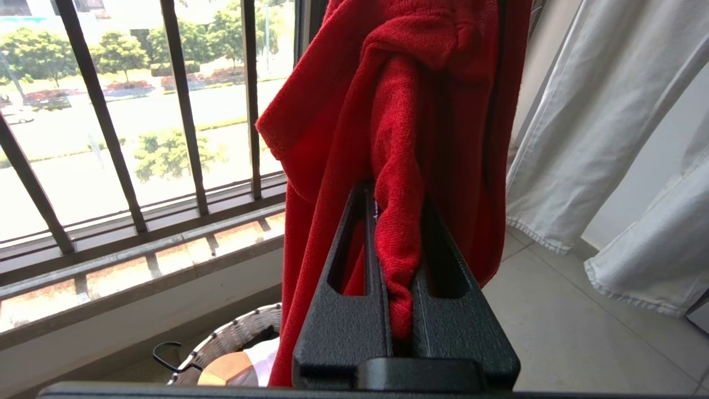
camera range to the basket at (232, 337) - 63.0 cm
further back: the spot at pixel (206, 108) or the spot at pixel (277, 211) - the spot at pixel (277, 211)
spatial distance the spot at pixel (476, 123) to the spot at pixel (206, 108) - 71.7 cm
the spot at pixel (476, 123) distance from lens - 12.4 cm
how much farther the spot at pixel (674, 257) is than the spot at pixel (365, 72) - 45.4 cm
